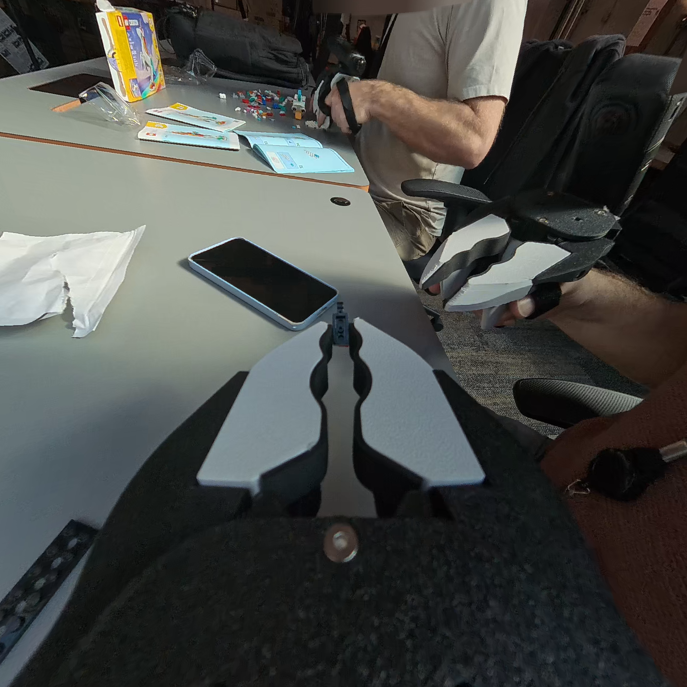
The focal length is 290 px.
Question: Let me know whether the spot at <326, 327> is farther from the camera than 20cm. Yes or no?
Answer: No.

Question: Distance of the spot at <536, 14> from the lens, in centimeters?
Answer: Approximately 417.1cm.

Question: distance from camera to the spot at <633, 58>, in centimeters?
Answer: Approximately 16.2cm.

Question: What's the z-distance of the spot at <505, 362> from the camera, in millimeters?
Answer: Approximately 1379mm.

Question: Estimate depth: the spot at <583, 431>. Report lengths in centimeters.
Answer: Approximately 26.9cm.

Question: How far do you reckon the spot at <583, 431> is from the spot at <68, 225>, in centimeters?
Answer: Approximately 56.7cm.

